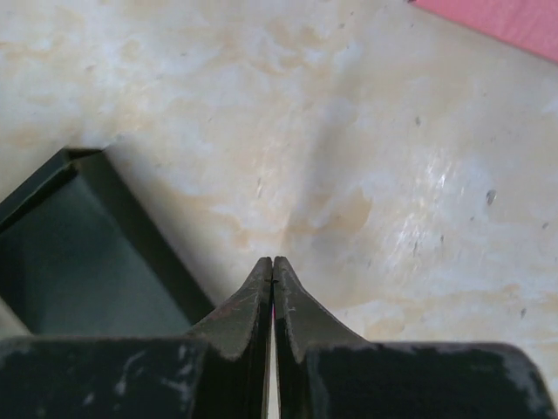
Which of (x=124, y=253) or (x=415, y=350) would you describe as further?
(x=124, y=253)

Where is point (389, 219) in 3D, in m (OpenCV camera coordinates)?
(0.048, 0.004, 0.165)

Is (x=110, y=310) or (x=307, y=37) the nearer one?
(x=307, y=37)

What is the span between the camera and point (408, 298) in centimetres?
17.3

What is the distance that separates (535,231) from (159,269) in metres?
0.164

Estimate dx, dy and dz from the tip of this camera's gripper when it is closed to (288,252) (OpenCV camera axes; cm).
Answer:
(0.6, -0.1, 2.8)

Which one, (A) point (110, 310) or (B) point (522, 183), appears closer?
(B) point (522, 183)

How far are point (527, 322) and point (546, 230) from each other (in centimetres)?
4.4

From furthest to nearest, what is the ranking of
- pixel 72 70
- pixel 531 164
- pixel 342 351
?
pixel 72 70
pixel 531 164
pixel 342 351

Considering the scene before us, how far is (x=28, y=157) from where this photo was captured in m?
0.186

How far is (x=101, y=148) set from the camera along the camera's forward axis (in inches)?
7.03

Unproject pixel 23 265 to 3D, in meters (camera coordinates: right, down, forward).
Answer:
(-0.122, 0.027, 0.179)

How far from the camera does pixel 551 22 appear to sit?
0.129 meters

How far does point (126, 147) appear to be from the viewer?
0.578 ft

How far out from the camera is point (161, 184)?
7.03 inches

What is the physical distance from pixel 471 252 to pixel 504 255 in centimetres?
1.4

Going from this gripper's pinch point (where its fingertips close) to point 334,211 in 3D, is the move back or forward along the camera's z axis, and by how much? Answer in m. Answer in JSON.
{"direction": "forward", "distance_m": 0.019}

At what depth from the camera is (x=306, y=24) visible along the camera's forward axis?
150 millimetres

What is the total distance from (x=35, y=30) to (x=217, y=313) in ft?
0.531

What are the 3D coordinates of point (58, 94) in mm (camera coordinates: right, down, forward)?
(-102, -53, 175)

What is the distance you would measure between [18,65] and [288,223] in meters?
0.144

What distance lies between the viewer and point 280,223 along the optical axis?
17.4 centimetres

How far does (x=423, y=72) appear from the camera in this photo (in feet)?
0.483

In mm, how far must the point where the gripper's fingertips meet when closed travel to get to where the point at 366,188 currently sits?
52

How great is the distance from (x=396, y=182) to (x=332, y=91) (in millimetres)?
47

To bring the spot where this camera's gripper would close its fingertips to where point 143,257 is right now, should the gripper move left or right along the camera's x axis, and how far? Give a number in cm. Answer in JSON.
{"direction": "left", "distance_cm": 5.7}

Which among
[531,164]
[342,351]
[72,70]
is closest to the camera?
[342,351]
